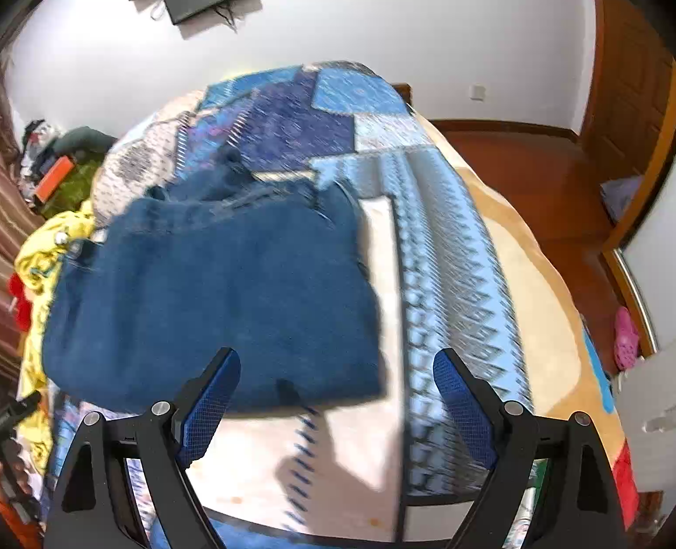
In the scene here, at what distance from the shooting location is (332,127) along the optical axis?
0.432 m

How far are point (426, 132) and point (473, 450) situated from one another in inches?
18.45

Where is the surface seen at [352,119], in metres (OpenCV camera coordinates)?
(0.028, -0.288, 0.446)

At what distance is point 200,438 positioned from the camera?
64 millimetres

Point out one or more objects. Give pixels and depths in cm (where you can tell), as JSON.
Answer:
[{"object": "wooden floor", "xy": [539, 175], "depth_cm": 101.6}, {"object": "white wall", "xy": [343, 30]}, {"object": "patterned bedspread", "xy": [452, 272], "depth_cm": 19.9}]

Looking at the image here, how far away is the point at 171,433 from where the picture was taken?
0.188 ft

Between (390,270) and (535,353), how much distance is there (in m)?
0.133

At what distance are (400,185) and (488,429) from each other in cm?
26.6

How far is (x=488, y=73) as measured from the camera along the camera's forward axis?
99.0 cm

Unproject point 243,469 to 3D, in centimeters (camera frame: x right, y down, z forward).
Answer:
(-6.4, 13.2, 14.0)

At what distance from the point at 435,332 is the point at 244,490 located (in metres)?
0.171

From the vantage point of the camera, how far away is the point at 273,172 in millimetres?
373

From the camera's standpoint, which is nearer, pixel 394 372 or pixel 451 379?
pixel 451 379

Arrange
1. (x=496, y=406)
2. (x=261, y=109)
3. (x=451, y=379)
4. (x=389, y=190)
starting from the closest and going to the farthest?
(x=496, y=406) → (x=451, y=379) → (x=389, y=190) → (x=261, y=109)

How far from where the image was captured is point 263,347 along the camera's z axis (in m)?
0.167

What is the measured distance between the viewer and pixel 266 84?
455mm

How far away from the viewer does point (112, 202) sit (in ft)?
1.437

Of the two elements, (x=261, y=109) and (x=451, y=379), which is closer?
(x=451, y=379)
